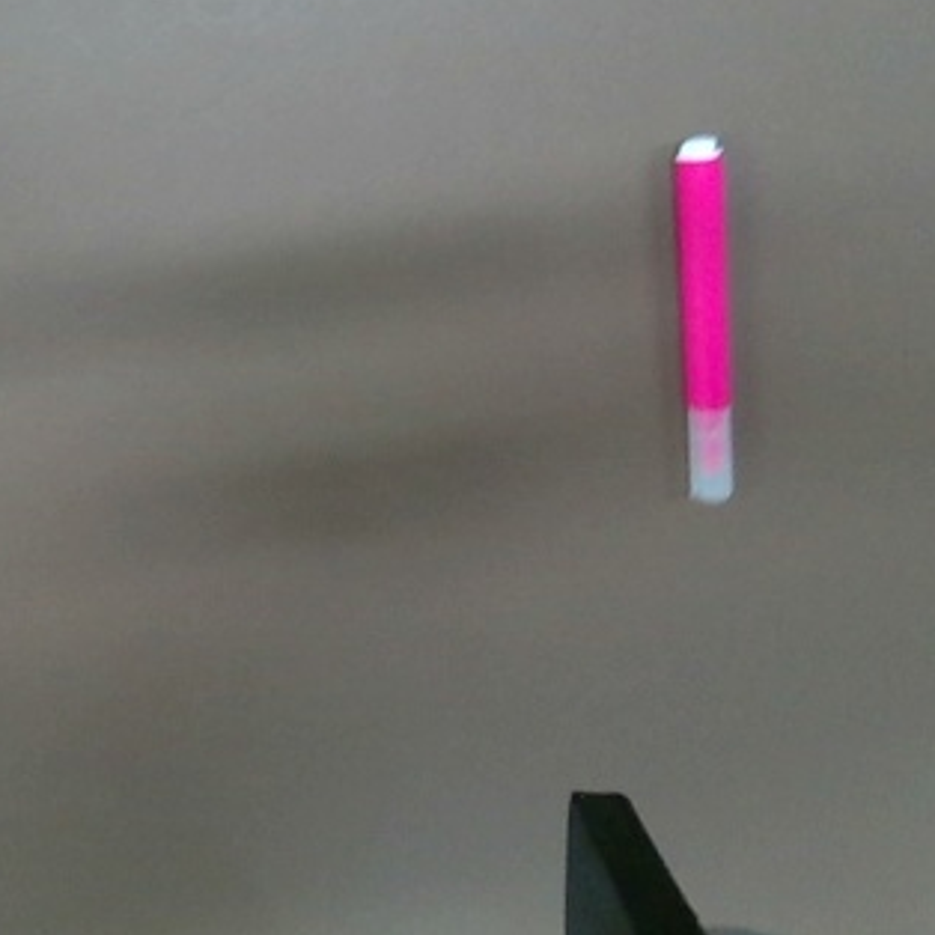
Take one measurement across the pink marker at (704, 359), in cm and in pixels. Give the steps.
True size ≈ 13.6 cm
Edge pixels: (698, 138), (709, 501)
Size in the image = √((709 - 698)² + (501 - 138)²) = 363 px
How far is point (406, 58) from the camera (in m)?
0.391
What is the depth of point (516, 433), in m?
0.430
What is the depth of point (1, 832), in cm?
47.8
